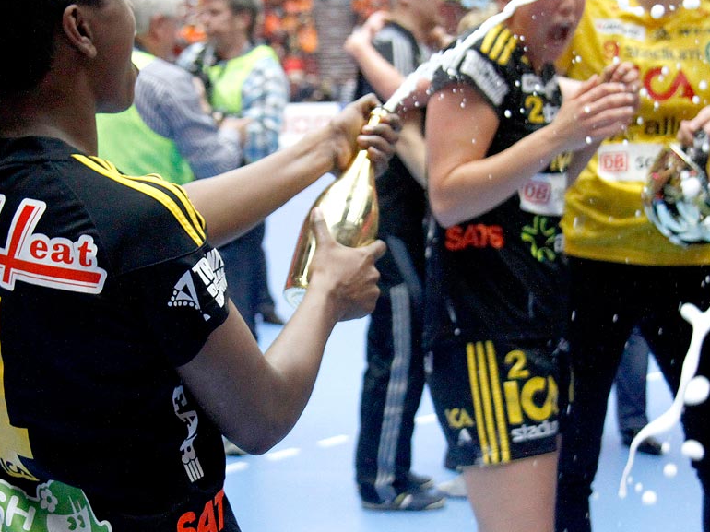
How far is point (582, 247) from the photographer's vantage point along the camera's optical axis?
2.72 metres

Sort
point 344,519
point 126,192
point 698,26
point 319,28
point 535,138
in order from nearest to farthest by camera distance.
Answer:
point 126,192, point 535,138, point 698,26, point 344,519, point 319,28

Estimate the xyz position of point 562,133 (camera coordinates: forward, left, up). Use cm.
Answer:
(225, -45, 29)

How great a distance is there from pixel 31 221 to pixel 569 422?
183cm

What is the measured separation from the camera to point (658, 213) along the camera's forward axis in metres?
2.51

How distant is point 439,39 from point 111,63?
3.33 metres

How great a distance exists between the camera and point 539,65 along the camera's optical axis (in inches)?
97.0

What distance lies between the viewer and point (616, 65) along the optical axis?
2.32 meters

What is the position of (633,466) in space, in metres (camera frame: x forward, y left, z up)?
(4.45, -1.19, -0.86)

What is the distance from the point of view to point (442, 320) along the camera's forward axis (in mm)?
2436

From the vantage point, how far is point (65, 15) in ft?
4.17

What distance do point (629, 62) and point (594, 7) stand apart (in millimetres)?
284

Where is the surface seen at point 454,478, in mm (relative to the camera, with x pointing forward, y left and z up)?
(4502, -426, -911)

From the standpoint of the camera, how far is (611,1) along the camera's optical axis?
2802 millimetres

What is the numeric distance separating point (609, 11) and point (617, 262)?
69 cm

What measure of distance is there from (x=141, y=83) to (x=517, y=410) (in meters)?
1.96

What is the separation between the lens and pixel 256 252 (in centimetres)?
581

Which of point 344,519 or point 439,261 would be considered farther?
point 344,519

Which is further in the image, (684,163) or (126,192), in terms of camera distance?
(684,163)

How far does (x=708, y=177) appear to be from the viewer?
2.45 meters

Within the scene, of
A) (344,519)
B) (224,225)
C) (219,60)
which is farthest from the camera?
(219,60)

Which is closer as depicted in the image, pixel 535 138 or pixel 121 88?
pixel 121 88

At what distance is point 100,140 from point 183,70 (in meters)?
0.43
